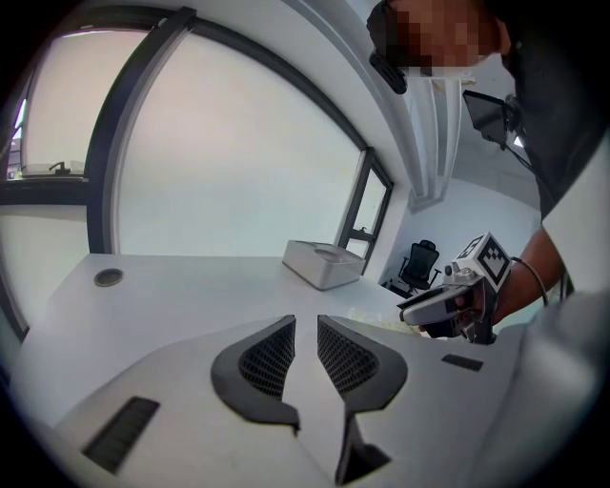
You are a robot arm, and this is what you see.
Q1. If you measured from the camera, would the point at <301, 214> or the point at <318, 227> be closer?
A1. The point at <301, 214>

Q2. Is the point at <210, 126> nearer to the camera than the point at <363, 130>, or the other way round?
A2. The point at <210, 126>

Q3. Checking: how far is the point at <380, 152> from my camera right now? [m]
A3. 1.24 metres

Q4. Give me the depth of the point at <392, 282>. [m]
A4. 2.93 metres

Q5. what depth is the point at <331, 220> at
[m]
A5. 1.31 metres

Q6. I'd like to know the distance between the point at <363, 130> and the point at <392, 282>. [m]
A6. 3.06 metres

